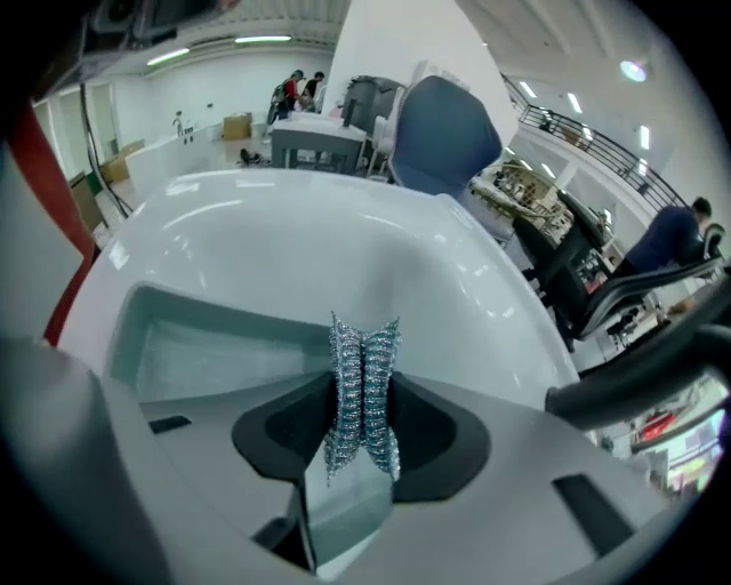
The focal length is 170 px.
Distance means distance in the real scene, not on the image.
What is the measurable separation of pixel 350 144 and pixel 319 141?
13.3 centimetres

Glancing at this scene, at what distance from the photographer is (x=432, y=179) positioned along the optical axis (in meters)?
0.579

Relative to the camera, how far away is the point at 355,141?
0.610 meters

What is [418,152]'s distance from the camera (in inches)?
21.17

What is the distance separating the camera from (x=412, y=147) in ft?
1.721

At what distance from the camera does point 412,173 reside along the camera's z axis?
1.781 feet

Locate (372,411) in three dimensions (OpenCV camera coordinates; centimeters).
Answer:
(0.3, 6.5, 8.1)

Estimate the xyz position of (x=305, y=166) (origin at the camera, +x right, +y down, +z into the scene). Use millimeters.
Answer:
(-459, -934, 1097)

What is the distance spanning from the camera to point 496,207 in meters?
0.684

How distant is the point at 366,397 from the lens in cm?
8.3

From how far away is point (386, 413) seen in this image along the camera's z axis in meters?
0.082

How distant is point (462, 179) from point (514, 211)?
0.301m

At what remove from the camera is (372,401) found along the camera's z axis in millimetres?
83

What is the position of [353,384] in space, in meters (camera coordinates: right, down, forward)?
(-0.007, 0.050, 0.084)
